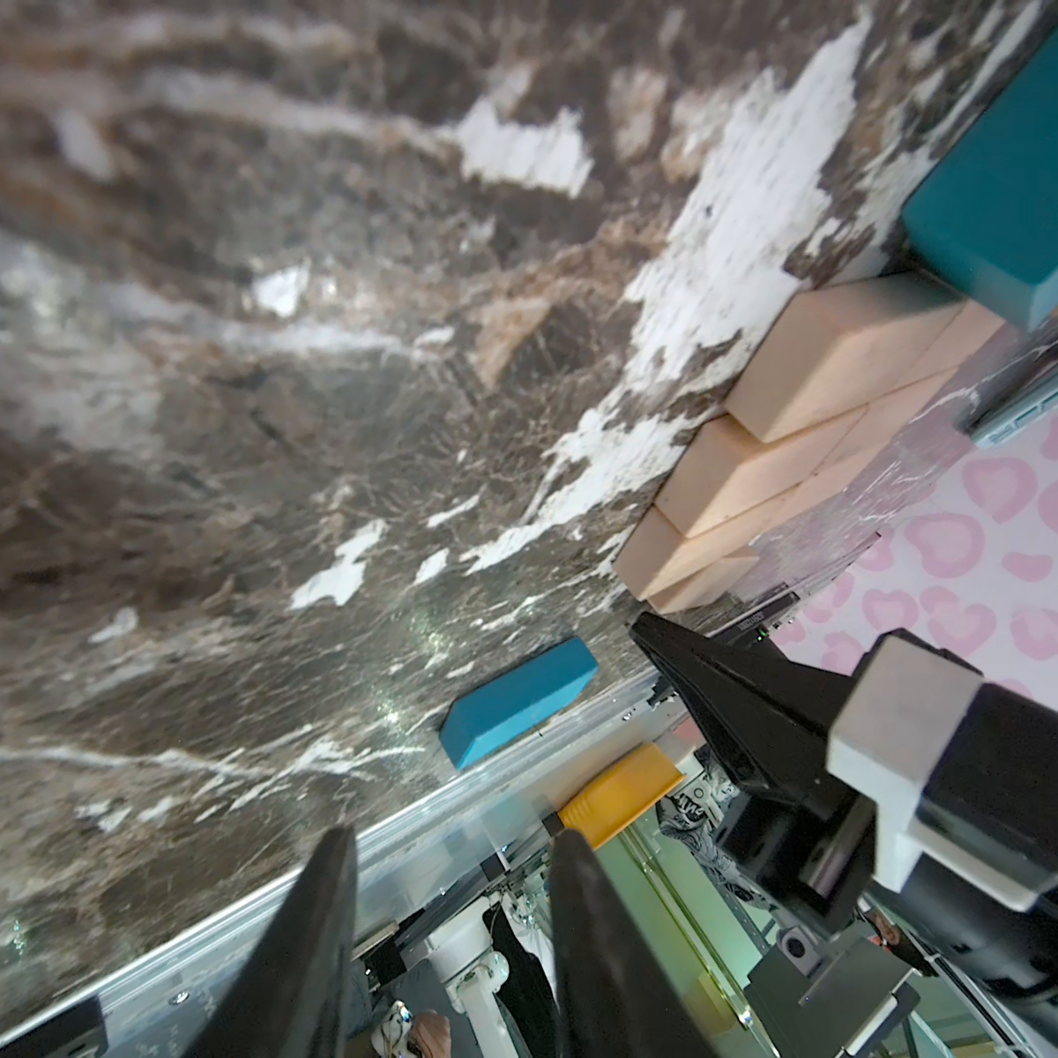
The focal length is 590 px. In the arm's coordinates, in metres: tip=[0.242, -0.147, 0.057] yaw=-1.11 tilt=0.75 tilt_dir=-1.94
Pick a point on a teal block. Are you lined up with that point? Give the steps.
Teal block: pixel (512, 703)
Spot straight below the gripper: (328, 621)
Gap right in the picture ≈ 0.047 m
Gap up in the picture ≈ -0.099 m
Picture right, in the arm's axes = (cos(yaw), sin(yaw)) = (cos(-1.11), sin(-1.11)) = (0.445, -0.896)
Picture up, in the arm's axes = (-sin(yaw), cos(yaw)) = (0.896, 0.445)
Move = gap right × picture right + gap up × picture up = 0.047 × (0.445, -0.896) + (-0.099) × (0.896, 0.445) = (-0.068, -0.086) m
Target = tip + move = (0.242, -0.147) + (-0.068, -0.086) = (0.174, -0.233) m
Distance to move = √((-0.068)² + (-0.086)²) = 0.110 m
Lined up (within 0.02 m)? 0.110 ≥ 0.02, so no
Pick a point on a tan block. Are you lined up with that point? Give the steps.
Tan block: pixel (841, 346)
Spot straight below the gripper: (328, 621)
Gap right in the picture ≈ 0.117 m
Gap up in the picture ≈ 0.022 m
Picture right, in the arm's axes = (cos(yaw), sin(yaw)) = (cos(-1.11), sin(-1.11)) = (0.445, -0.896)
Picture up, in the arm's axes = (-sin(yaw), cos(yaw)) = (0.896, 0.445)
Move = gap right × picture right + gap up × picture up = 0.117 × (0.445, -0.896) + 0.022 × (0.896, 0.445) = (0.072, -0.095) m
Target = tip + move = (0.242, -0.147) + (0.072, -0.095) = (0.314, -0.242) m
Distance to move = √(0.072² + (-0.095)²) = 0.119 m
Lined up (within 0.02 m)? 0.119 ≥ 0.02, so no
